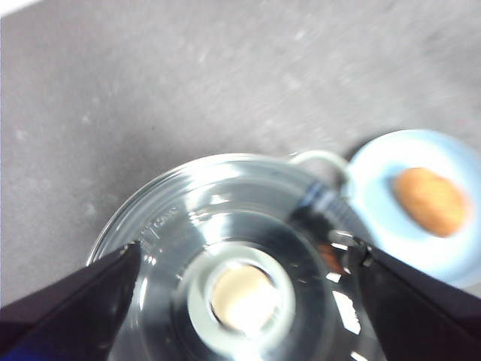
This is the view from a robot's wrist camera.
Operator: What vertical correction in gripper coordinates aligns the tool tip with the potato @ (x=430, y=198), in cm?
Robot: Move the gripper 8.4 centimetres down.
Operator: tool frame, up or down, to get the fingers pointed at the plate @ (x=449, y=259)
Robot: The gripper should go down.
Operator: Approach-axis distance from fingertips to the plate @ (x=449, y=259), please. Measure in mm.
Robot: 243 millimetres ahead.
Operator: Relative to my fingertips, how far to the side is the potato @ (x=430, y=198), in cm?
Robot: I'd say 20.9 centimetres to the right.
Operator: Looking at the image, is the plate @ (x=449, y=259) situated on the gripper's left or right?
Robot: Right.
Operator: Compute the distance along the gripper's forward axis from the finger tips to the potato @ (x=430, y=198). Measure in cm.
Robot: About 24.4 centimetres along the axis.
